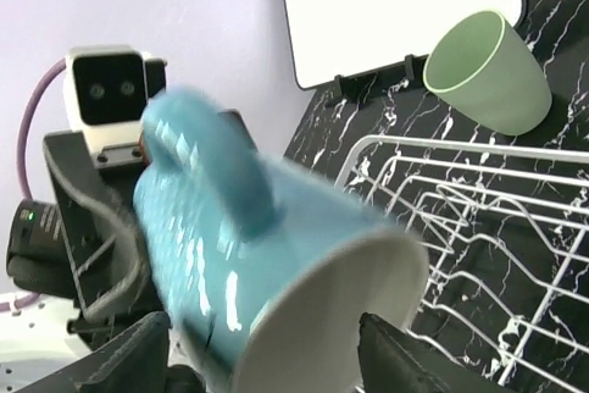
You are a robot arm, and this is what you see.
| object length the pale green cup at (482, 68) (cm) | 11.7 |
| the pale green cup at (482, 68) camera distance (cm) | 38.0 |
